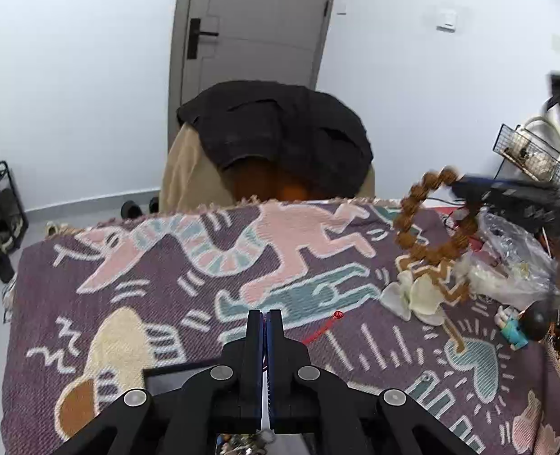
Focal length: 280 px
1. i need the depth for point (318, 31)
[centimetres] Answer in JSON.
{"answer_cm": 137.2}
2. How far apart are point (227, 261) and point (136, 37) in real space, point to point in centimetres? Answer in JSON.
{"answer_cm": 135.7}
3. What distance is point (335, 207) from the camera at in centimetres? Answer in JSON.
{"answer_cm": 46.4}
4. Could you estimate how far point (458, 197) is from the camera in centimetres? Answer in JSON.
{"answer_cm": 20.8}
5. Between point (335, 207) and point (458, 197), what's the distance in centimetres? Answer in JSON.
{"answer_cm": 26.4}
6. Say how far point (318, 31) is from point (332, 260). [centimetres] Answer in JSON.
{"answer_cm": 159.4}
7. Which one is more distant from the lens: point (422, 128) or point (227, 261)? Answer in JSON.
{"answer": "point (422, 128)"}
